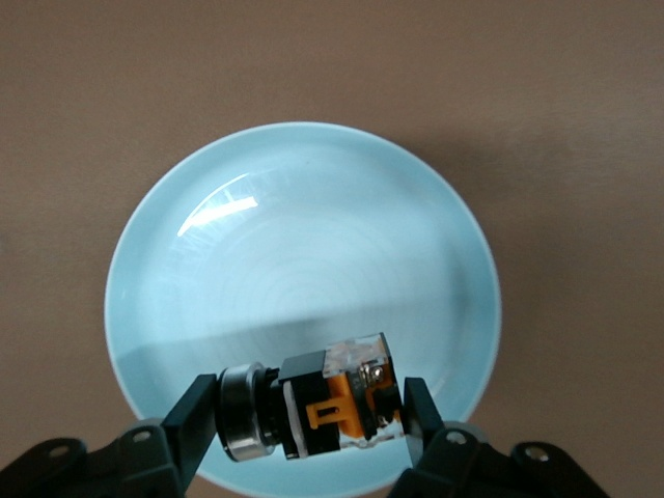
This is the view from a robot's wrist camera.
How far does the pale blue plate at (260, 260) lie from the point of view of this shot, in centimeters? Answer in a sentence.
=> It's about 19.8 cm away.
What depth would a depth sensor at the camera report for the orange switch at (311, 407), in centimeters? Answer in a sentence.
=> It's about 13.6 cm away.
what depth is the spot at (226, 201) at
(in centimeters) Tell me briefly.
=> Depth: 19.2 cm.
Find the distance between the spot at (144, 374) and the camera. (in centimeters) Tell me briefly.
=> About 19.4 cm from the camera.
